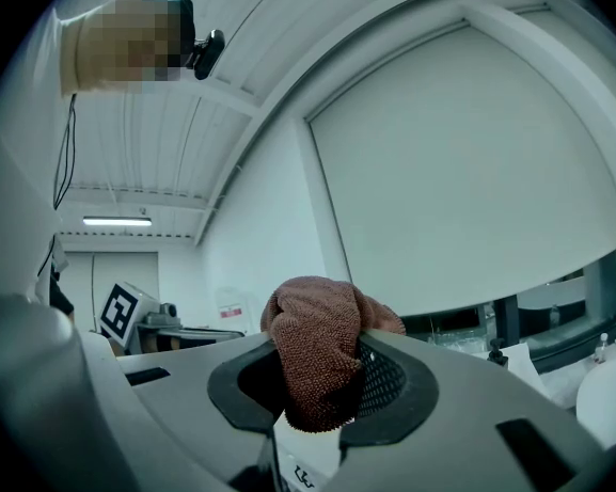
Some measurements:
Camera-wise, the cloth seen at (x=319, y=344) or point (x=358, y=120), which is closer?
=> cloth seen at (x=319, y=344)
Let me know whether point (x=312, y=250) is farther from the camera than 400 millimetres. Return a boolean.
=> true
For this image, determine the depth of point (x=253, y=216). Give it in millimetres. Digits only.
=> 1433
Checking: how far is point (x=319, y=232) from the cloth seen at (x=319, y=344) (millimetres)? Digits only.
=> 831
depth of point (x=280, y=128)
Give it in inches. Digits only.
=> 47.4
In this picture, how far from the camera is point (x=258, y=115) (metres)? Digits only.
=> 1.154
